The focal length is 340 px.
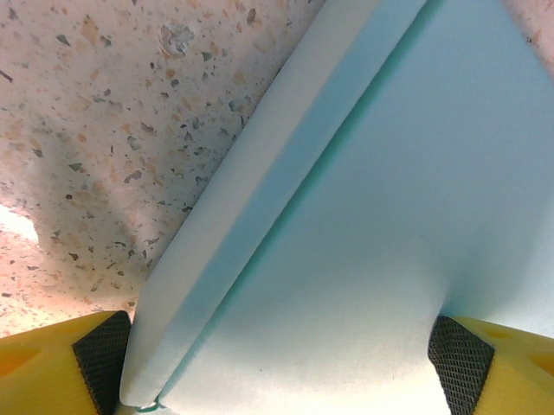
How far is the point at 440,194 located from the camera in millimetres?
86

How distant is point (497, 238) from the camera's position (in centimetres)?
10.0

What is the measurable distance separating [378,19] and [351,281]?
58mm

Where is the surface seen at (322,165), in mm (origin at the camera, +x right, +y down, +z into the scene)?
(9, -9, 71)

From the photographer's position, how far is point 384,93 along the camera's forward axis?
0.227 feet

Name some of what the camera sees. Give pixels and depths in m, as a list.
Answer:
- speckled desk (104,112): 0.083 m

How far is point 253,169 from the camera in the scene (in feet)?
0.238

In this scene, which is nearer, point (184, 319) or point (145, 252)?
point (184, 319)

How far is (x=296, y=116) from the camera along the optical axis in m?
0.067

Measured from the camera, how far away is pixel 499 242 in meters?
0.101

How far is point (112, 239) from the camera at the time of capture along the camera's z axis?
97 millimetres

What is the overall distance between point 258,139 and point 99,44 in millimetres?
43

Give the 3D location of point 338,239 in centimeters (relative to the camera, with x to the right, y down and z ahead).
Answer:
(1.4, 0.7, 7.9)

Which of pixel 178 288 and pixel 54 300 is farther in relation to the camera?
pixel 54 300

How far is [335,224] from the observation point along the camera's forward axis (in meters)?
0.077

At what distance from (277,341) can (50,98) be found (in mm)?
80
